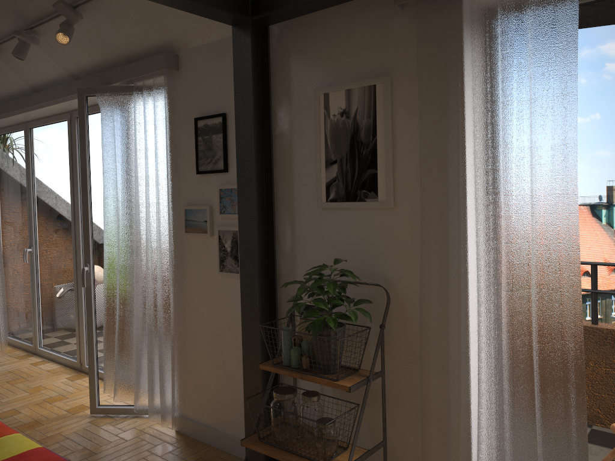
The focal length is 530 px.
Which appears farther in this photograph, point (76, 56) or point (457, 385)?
point (76, 56)

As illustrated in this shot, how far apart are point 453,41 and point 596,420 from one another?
1584mm

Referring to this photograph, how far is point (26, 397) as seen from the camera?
13.2 feet

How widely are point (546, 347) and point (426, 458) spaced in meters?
0.72

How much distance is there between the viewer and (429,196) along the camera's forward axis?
7.14ft

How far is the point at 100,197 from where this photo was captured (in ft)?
11.9

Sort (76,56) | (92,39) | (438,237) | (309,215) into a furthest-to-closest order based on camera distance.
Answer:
1. (76,56)
2. (92,39)
3. (309,215)
4. (438,237)

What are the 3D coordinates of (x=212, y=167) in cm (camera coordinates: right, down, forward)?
(-55, -24, 307)

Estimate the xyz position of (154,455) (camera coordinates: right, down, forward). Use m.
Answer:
(-0.89, 1.43, 3.07)

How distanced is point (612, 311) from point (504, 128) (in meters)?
0.82

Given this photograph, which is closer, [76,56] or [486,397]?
[486,397]

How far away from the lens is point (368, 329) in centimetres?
245

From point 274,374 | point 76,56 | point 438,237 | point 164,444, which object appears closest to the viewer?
point 438,237

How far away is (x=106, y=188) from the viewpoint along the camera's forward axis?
3.56 metres

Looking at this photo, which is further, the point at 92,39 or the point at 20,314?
the point at 20,314

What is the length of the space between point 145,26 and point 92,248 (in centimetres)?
152

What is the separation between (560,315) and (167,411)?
2.46m

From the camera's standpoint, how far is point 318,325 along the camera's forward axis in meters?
2.18

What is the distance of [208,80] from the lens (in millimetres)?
3089

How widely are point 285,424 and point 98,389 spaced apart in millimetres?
1996

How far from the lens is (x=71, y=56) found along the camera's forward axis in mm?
3753

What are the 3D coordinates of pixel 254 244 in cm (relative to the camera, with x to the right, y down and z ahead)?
(-26, 18, 266)

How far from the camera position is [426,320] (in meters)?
2.19
